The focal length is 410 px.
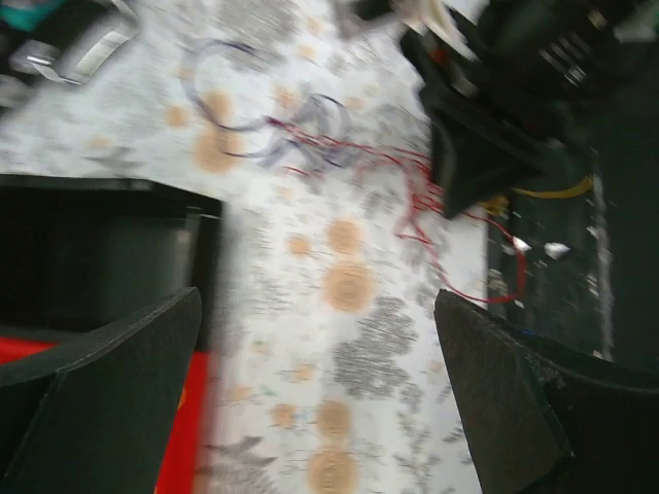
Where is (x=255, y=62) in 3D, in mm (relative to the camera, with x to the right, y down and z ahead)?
(-61, -175, 374)

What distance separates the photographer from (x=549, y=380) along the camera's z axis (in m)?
0.076

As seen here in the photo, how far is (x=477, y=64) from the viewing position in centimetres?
19.7

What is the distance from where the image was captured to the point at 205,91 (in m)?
0.377

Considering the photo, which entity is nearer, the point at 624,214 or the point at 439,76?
the point at 439,76

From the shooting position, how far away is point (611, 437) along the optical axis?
0.060m

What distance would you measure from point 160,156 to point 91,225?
0.089 m

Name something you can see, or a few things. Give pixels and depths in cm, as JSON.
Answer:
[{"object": "black bin", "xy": [104, 237], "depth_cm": 36.6}]

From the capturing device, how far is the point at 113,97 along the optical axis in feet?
1.279

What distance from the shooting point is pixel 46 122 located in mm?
396

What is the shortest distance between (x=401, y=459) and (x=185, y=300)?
249 millimetres

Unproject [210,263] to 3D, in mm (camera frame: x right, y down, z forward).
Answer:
(-87, 10, 318)

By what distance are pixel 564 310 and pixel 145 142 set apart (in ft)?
1.278

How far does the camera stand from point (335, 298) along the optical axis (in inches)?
13.08

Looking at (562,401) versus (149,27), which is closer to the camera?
(562,401)

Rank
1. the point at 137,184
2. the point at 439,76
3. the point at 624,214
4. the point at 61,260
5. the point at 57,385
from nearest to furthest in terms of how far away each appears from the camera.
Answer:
1. the point at 57,385
2. the point at 439,76
3. the point at 137,184
4. the point at 624,214
5. the point at 61,260

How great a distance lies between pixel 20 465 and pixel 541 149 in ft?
0.879

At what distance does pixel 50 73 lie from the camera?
1.270ft
